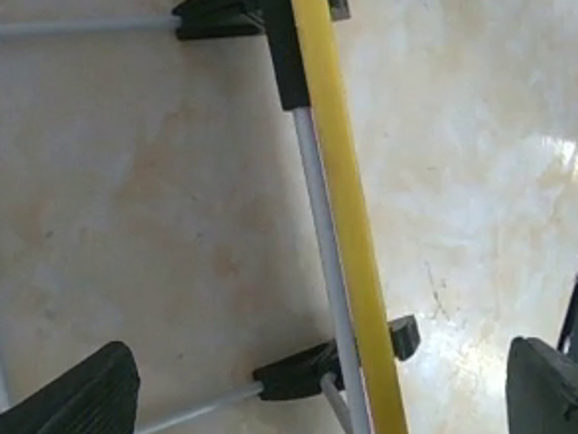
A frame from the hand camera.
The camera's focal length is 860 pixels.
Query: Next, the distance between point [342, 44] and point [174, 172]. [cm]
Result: approximately 10 centimetres
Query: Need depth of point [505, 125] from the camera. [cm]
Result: approximately 45 centimetres
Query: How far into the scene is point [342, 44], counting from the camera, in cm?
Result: approximately 39 centimetres
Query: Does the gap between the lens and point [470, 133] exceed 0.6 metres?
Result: no
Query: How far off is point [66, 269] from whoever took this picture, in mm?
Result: approximately 308 millimetres
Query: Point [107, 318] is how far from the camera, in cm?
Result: approximately 32 centimetres
